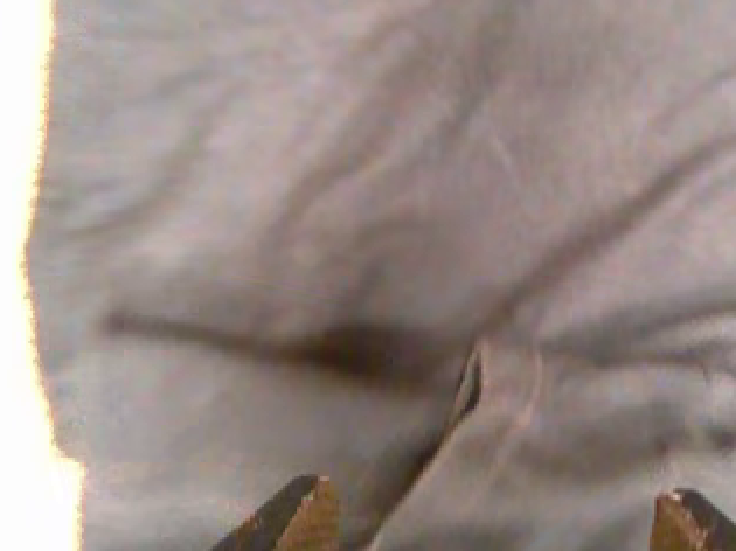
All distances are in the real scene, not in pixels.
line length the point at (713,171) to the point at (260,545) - 6 inches
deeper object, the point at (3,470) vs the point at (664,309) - the point at (3,470)
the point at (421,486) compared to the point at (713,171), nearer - the point at (713,171)
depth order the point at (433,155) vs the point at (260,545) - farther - the point at (433,155)
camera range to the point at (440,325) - 8 inches
